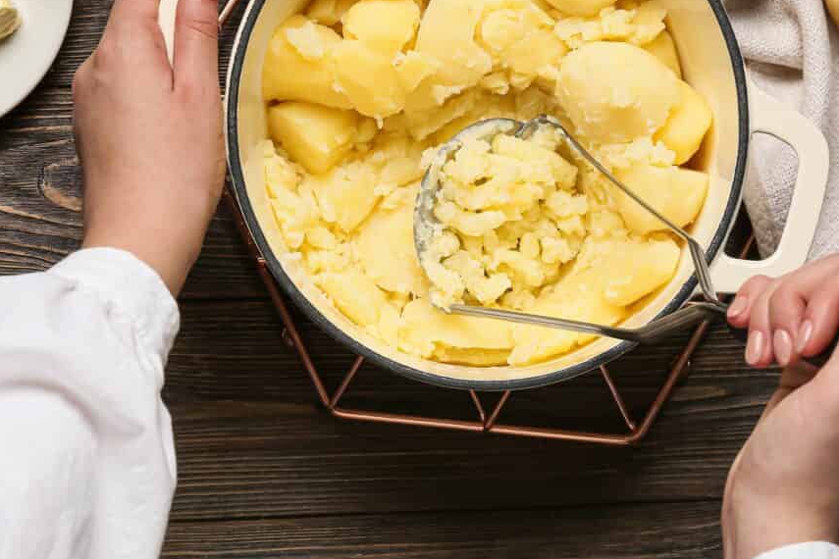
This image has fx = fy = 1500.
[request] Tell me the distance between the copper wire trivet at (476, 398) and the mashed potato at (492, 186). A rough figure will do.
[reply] 0.13 m
